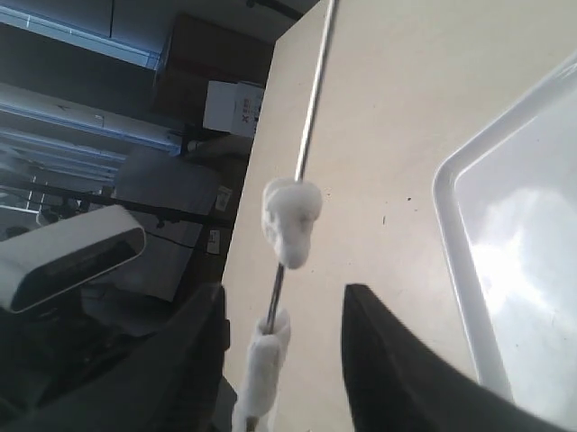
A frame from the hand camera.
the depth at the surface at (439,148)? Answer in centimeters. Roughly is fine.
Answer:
42 cm
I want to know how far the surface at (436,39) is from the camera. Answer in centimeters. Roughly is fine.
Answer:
47 cm
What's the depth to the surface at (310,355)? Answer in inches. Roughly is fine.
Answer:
22 in
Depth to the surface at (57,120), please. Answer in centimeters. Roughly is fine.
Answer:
389 cm
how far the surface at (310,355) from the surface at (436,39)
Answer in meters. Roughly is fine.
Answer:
0.40 m
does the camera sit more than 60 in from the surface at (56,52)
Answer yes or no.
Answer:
Yes
